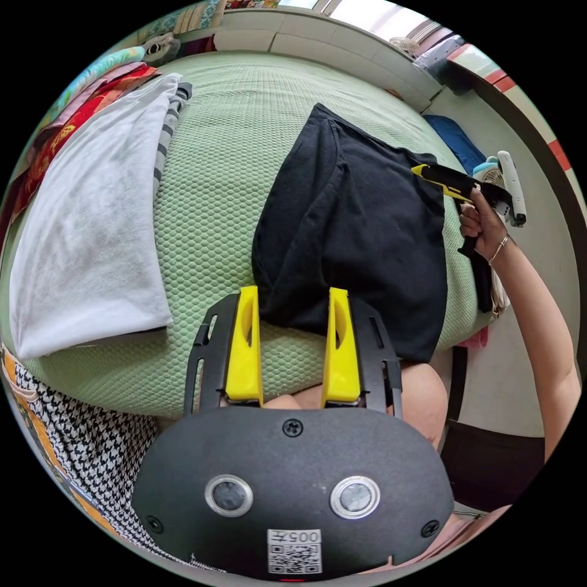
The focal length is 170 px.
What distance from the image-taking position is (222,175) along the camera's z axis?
0.151m

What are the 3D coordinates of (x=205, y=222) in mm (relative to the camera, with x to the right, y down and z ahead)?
(-90, -74, 146)

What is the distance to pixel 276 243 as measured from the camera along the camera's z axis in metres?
0.160

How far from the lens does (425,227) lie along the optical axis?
0.222 meters

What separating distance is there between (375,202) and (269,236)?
0.513 ft

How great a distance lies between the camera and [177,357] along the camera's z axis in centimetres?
13.5

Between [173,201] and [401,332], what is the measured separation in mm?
304

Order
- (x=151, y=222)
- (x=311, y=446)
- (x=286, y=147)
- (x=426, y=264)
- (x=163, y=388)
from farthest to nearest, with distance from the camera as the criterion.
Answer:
1. (x=426, y=264)
2. (x=286, y=147)
3. (x=163, y=388)
4. (x=151, y=222)
5. (x=311, y=446)

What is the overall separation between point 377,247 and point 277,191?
129mm

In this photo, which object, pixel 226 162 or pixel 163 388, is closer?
pixel 163 388

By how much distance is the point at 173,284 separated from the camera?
0.445 ft

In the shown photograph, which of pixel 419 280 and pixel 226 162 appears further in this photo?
pixel 419 280

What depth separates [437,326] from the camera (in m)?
0.208

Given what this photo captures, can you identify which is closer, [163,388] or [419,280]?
[163,388]

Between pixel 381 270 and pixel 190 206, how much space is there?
217 mm

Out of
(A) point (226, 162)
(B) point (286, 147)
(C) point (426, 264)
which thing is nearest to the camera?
(A) point (226, 162)

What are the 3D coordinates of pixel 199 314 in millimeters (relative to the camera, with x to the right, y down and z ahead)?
(-90, 16, 143)

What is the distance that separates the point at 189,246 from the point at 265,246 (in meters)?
0.074

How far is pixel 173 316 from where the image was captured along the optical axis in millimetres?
135

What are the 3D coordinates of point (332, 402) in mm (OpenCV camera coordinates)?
(15, 44, 63)

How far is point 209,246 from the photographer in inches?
5.81

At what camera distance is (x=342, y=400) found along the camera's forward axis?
63 mm

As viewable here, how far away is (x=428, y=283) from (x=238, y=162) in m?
0.296
